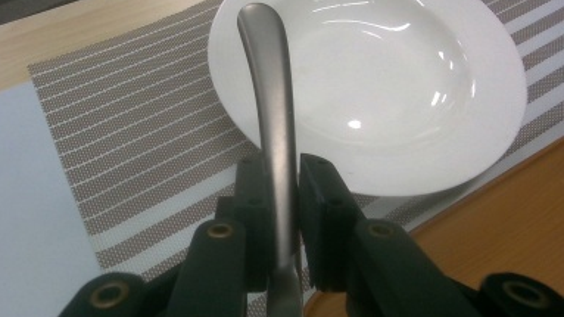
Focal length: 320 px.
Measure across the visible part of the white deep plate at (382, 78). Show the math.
Physical size ≈ 19.8 cm
Edge pixels: (217, 89), (526, 89)
Size in the image = 526 - 217 = 309 px
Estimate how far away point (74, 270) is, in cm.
18.2
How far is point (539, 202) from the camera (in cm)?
20.4
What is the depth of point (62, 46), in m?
0.27
